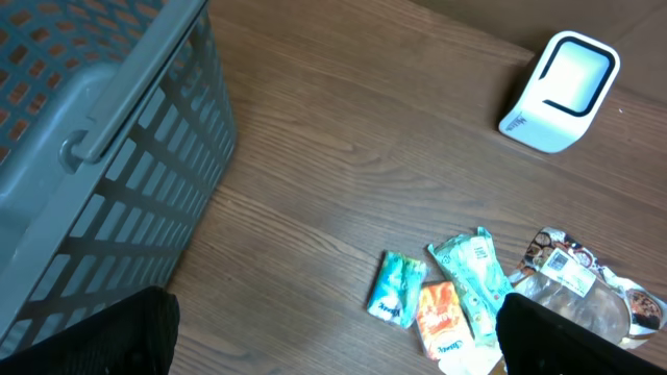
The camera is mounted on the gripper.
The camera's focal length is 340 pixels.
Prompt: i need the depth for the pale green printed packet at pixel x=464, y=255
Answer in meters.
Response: 0.403 meters

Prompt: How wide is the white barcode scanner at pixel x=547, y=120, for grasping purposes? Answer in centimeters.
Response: 9.0 centimeters

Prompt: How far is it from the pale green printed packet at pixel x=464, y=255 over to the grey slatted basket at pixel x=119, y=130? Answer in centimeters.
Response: 36.9 centimeters

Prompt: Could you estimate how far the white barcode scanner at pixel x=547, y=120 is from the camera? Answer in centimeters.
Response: 41.1 centimeters

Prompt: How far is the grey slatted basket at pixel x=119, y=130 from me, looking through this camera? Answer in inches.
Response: 6.4 inches

